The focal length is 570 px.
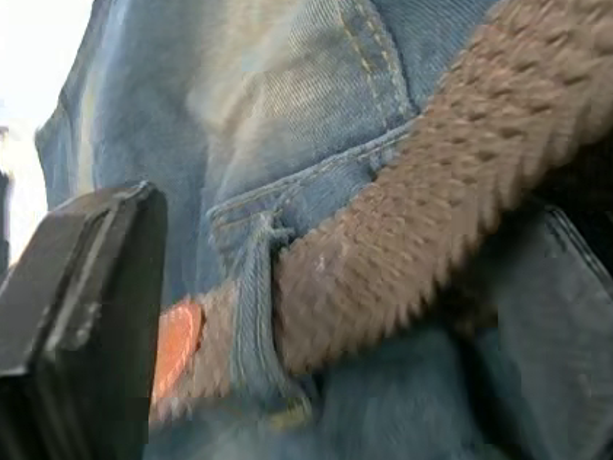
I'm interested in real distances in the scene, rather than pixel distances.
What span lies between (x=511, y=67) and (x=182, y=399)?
0.321ft

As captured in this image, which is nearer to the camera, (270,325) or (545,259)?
(545,259)

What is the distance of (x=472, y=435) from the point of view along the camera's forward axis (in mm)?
94

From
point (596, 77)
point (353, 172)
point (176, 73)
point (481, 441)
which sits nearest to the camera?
point (596, 77)

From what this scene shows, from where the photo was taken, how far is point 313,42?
13.8 centimetres

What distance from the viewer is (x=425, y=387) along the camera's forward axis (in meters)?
0.10

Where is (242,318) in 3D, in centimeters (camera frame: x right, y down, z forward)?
(-1.3, 1.8, 11.7)

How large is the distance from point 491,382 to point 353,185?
0.159ft

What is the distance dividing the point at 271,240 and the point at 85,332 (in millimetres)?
65

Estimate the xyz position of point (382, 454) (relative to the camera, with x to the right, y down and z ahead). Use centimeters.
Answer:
(1.3, 4.0, 10.5)

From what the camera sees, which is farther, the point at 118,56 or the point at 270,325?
the point at 118,56

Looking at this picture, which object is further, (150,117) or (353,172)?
(150,117)

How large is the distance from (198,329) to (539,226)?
0.08 meters

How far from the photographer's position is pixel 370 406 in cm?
10.7

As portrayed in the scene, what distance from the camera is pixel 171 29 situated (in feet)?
0.71

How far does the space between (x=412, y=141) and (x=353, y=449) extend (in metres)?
0.06

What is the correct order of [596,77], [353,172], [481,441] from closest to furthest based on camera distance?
1. [596,77]
2. [481,441]
3. [353,172]

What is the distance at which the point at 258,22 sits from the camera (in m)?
0.17

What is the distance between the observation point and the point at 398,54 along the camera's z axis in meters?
0.12

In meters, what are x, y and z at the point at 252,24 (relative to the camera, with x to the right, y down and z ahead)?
(-0.017, -0.066, 0.176)

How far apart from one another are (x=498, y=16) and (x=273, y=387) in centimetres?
7.7

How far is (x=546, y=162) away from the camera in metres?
0.07

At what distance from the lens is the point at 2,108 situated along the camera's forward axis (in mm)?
629
